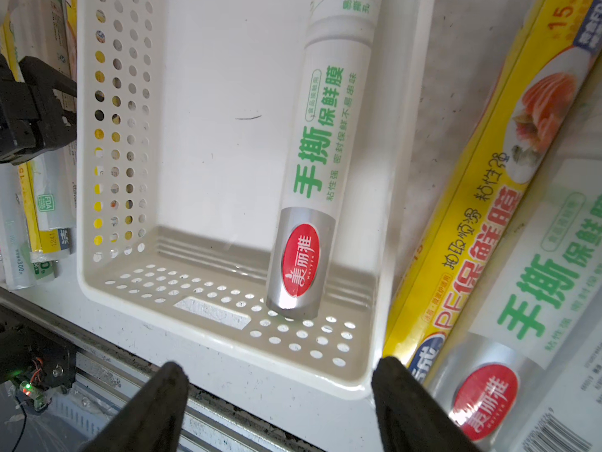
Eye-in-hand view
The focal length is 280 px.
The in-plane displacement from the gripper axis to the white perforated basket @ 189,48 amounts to 3 in left and 4 in up.
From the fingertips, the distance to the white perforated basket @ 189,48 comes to 11 in.
